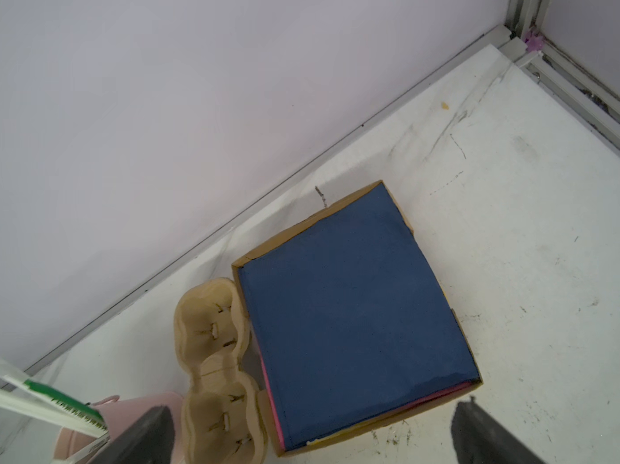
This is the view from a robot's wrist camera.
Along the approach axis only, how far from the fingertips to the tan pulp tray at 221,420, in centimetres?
Around 18.1 centimetres to go.
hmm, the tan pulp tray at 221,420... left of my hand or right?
My answer: left.
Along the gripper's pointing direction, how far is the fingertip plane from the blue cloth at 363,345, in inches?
I'd say 6.7 inches.
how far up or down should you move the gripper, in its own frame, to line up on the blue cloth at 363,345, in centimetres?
Shift 13.3 centimetres down.
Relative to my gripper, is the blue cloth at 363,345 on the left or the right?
Right!
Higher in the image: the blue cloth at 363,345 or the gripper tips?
In the image, the blue cloth at 363,345 appears higher than the gripper tips.
